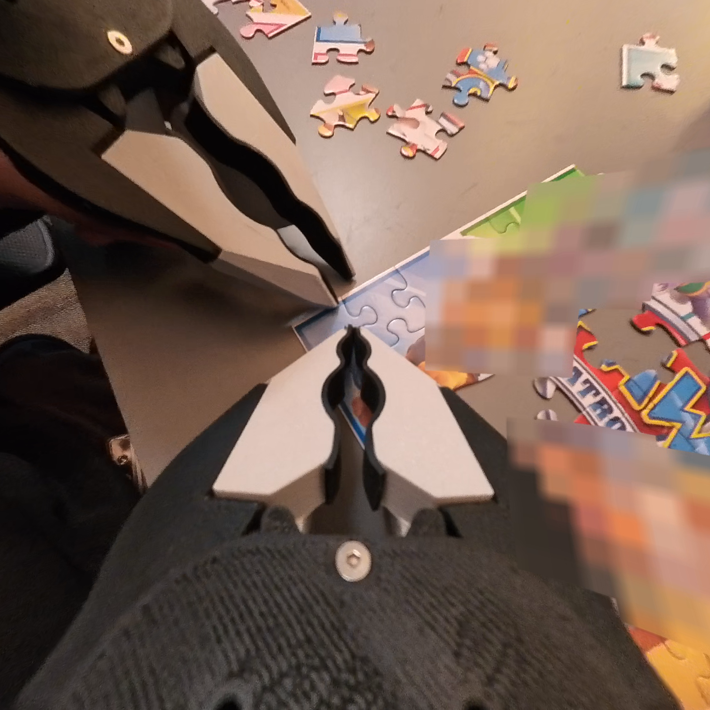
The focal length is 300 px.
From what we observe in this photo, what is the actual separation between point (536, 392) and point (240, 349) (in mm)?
155

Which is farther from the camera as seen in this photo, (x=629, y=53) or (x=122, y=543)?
(x=629, y=53)

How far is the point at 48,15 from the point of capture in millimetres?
81

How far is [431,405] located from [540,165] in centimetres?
18.8

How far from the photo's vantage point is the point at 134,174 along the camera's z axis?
0.312 ft

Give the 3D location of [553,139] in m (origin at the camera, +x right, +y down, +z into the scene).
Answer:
(0.126, -0.137, 0.189)

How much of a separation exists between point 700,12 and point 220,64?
33.7 cm

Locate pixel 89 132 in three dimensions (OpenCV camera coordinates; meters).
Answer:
(-0.079, -0.066, 0.088)

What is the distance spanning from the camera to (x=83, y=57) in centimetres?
8.5

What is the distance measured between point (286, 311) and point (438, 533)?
135 millimetres

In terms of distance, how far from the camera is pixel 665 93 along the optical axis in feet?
0.638

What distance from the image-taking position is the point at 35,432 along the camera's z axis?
21.3cm

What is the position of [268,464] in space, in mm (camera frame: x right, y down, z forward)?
(-20, 26, 70)

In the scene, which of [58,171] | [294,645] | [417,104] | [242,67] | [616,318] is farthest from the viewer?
[417,104]

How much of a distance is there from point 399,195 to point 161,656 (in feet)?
0.674

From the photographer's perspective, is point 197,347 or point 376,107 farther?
point 376,107

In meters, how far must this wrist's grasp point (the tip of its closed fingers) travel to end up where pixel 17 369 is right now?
0.288

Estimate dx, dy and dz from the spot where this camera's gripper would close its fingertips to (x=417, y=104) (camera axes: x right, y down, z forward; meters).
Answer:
(0.042, -0.152, 0.045)

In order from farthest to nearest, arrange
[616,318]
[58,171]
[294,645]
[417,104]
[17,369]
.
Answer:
[17,369] > [417,104] > [616,318] > [58,171] > [294,645]

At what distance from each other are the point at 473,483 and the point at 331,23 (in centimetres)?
32.0

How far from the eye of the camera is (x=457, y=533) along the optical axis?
0.191 feet

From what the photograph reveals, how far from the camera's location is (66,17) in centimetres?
8.3

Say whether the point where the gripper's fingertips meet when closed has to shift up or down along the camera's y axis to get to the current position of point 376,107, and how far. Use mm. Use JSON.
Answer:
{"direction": "up", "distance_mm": 150}

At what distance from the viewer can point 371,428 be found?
0.080 metres

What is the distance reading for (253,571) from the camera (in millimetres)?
49

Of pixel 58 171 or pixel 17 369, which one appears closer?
pixel 58 171

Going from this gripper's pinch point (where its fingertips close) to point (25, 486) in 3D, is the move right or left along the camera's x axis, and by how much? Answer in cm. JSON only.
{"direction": "left", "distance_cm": 18.6}
